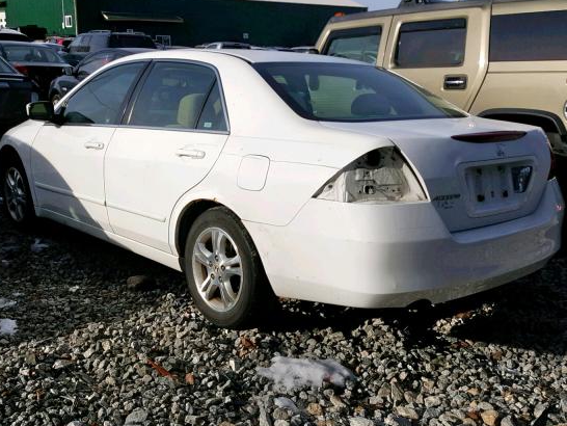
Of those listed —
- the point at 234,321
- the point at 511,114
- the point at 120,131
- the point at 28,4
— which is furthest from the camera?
the point at 28,4

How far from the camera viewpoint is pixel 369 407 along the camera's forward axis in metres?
3.11

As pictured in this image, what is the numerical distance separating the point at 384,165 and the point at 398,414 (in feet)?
3.72

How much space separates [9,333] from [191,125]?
157 cm

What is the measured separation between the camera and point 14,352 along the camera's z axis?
139 inches

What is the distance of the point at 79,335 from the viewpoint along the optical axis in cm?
376

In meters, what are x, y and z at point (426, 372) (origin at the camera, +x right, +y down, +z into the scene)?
(0.72, 0.81, 3.43)

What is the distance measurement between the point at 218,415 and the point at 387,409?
2.53 feet

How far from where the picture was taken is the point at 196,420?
2.93 meters

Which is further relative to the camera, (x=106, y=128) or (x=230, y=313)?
(x=106, y=128)

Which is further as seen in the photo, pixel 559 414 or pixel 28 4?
pixel 28 4

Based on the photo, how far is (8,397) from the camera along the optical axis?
3.07 metres

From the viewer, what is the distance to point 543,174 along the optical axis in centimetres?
378

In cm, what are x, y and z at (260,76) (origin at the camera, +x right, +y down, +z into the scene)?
(-13, -78, 387)

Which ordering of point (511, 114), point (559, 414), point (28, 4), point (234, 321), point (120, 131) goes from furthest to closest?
point (28, 4) → point (511, 114) → point (120, 131) → point (234, 321) → point (559, 414)

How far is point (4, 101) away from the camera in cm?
836

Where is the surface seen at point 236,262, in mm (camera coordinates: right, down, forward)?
(-257, 268, 3686)

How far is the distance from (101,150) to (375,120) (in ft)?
6.42

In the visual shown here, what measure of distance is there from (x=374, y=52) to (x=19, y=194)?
3769 millimetres

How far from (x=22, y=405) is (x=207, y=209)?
1.42 metres

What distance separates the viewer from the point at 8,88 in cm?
845

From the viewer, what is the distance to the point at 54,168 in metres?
5.15
